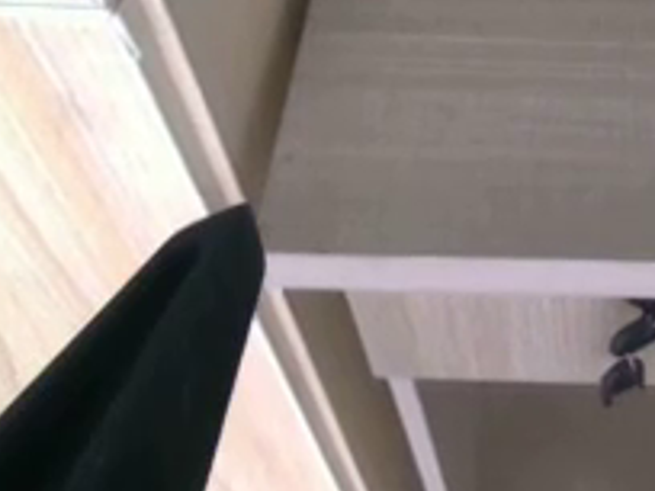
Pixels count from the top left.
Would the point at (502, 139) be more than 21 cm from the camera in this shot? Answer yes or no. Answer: Yes.
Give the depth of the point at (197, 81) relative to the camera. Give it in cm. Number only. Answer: 45.5
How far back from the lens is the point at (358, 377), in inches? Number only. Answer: 29.2
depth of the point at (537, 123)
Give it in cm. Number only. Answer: 48.5
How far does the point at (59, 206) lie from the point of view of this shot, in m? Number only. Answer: 0.520
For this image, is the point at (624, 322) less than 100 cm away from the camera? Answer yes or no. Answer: Yes.
